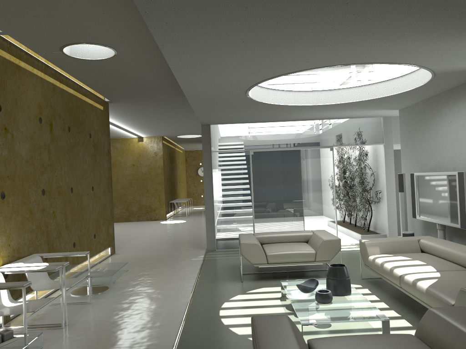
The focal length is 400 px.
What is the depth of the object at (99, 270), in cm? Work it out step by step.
Endpoints: (90, 270), (107, 270)
True size ≈ 24.0 cm
Size in the image = 107 − 90 = 17 px
Depth = focal length × true size ÷ size in the image = 400 × 24.0 ÷ 17 = 564.7 cm
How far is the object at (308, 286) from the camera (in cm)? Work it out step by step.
Endpoints: (299, 289), (318, 281)
True size ≈ 23.6 cm
Size in the image = √((318 − 299)² + (289 − 281)²) = 21 px
Depth = focal length × true size ÷ size in the image = 400 × 23.6 ÷ 21 = 449.5 cm
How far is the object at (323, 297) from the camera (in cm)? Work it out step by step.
Endpoints: (315, 296), (332, 296)
True size ≈ 18.5 cm
Size in the image = 332 − 315 = 17 px
Depth = focal length × true size ÷ size in the image = 400 × 18.5 ÷ 17 = 435.3 cm
